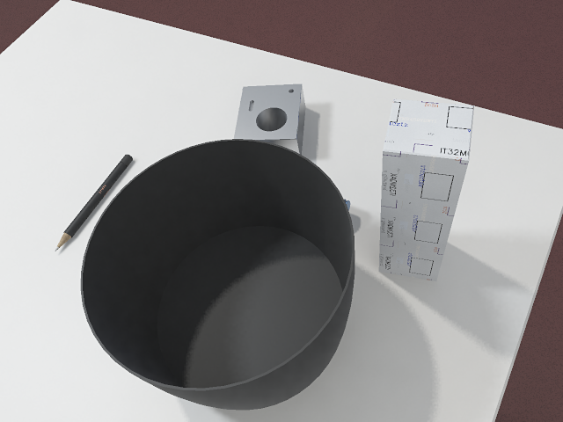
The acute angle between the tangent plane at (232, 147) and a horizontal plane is 89 deg.
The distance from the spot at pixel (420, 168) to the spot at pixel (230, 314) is 211 mm.
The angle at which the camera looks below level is 57 deg.
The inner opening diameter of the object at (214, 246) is 181 mm.
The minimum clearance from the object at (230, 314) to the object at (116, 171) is 117 mm.
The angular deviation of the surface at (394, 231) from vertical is 0 deg.
